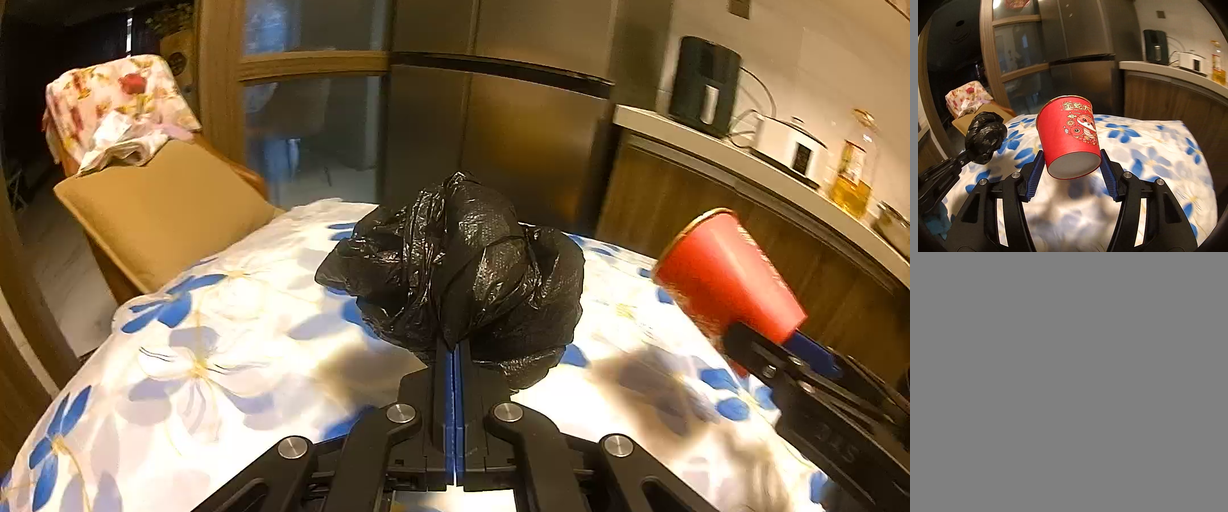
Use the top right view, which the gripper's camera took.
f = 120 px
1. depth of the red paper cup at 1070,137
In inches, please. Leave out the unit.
3.9
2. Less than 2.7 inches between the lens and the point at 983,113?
No
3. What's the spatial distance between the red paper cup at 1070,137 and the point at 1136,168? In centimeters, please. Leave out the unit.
15.9
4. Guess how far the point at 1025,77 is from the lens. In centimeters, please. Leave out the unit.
105.4
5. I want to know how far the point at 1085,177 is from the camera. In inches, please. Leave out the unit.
7.2
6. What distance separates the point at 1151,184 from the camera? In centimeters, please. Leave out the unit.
6.2
